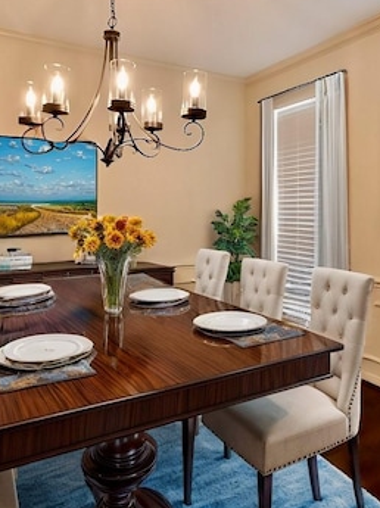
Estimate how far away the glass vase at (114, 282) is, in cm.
191.0
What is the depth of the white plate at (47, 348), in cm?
145.2
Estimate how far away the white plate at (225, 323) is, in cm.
179.4
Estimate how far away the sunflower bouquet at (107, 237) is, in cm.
184.1
